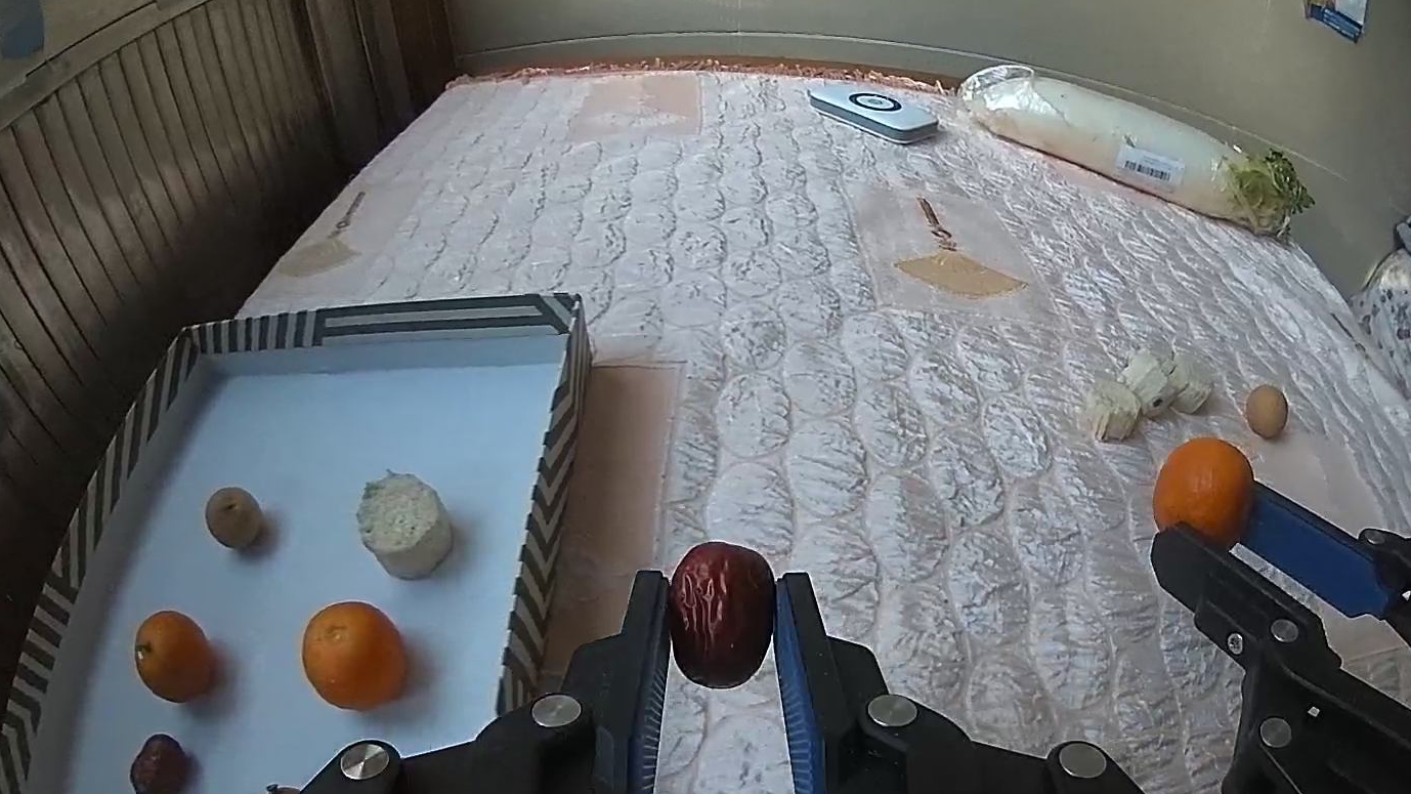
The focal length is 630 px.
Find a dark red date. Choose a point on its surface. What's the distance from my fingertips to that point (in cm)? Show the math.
Where the fingertips would meet: at (715, 610), depth ≈ 13.1 cm
Dark red date: at (723, 590), depth ≈ 11.4 cm
Forward = object depth - fingertip depth = 11.4 - 13.1 = -1.7 cm
Right of the fingertips ≈ 0.1 cm
Down from the fingertips ≈ -0.8 cm
Total distance = √(forward² + right² + down²) = √((-1.7)² + 0.1² + (-0.8)²) = 1.9 cm
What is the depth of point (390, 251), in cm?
33.1
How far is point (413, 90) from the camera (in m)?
0.61
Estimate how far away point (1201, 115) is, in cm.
65.3
